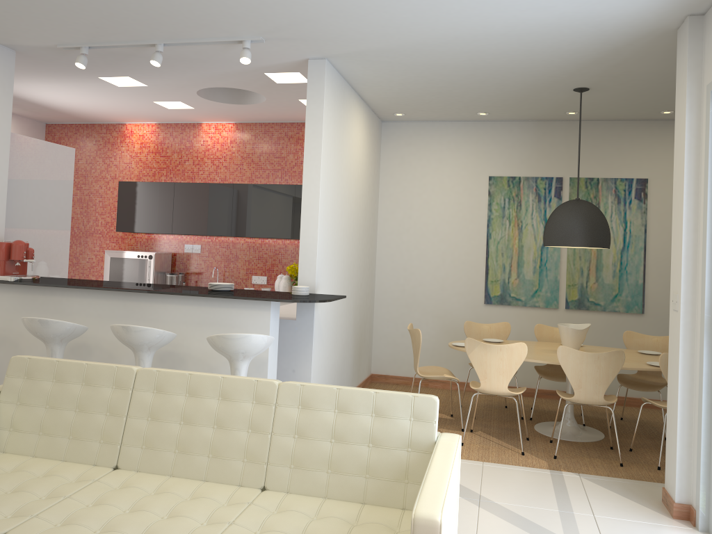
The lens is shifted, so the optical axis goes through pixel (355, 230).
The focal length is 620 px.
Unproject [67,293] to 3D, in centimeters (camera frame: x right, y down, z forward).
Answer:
(-231, 51, 494)

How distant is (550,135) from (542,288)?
178 centimetres

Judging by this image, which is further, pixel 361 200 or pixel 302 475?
pixel 361 200

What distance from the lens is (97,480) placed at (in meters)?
2.90

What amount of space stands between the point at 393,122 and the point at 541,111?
1781mm

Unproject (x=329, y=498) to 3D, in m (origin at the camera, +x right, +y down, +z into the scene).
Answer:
(-0.12, 1.22, 2.80)

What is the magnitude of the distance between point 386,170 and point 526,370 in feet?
9.43

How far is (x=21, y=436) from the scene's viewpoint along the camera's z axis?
3220 millimetres

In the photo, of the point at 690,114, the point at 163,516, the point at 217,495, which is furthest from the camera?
the point at 690,114

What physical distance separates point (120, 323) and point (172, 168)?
12.5 ft

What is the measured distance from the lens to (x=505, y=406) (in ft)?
21.3

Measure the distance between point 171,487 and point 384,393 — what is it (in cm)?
108

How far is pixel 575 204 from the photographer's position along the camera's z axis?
5.63 metres

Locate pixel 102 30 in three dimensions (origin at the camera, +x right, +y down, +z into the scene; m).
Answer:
(-1.95, -1.54, 4.75)

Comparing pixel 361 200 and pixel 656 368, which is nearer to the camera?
pixel 656 368

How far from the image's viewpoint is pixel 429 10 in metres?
4.07

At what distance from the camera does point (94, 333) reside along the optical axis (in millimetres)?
4870

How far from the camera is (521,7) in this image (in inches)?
156

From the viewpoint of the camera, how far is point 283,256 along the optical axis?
7.82 metres

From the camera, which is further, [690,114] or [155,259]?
[155,259]

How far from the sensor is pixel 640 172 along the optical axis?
6.89m

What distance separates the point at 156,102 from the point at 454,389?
15.9 ft

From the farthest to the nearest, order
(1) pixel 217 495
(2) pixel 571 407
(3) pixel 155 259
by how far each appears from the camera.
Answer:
(3) pixel 155 259
(2) pixel 571 407
(1) pixel 217 495
